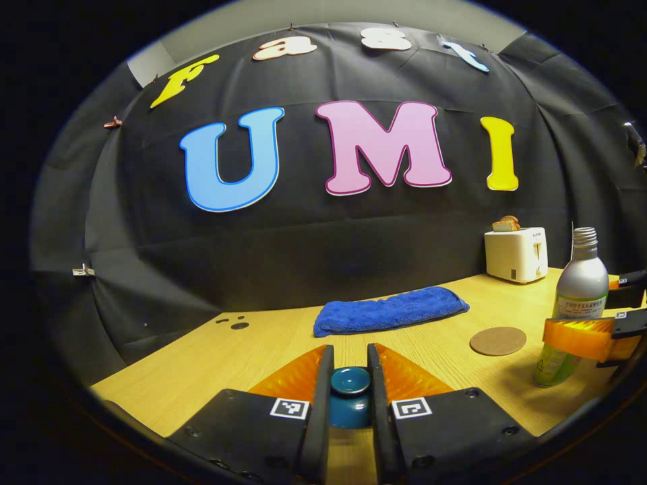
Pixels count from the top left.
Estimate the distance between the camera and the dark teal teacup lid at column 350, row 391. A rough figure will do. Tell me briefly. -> About 9 centimetres.
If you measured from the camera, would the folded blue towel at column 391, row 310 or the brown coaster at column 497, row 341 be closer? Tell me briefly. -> Pretty sure it's the brown coaster.
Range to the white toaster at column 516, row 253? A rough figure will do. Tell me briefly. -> The depth is 42 centimetres.
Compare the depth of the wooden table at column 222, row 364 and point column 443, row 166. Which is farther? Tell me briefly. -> Probably point column 443, row 166.
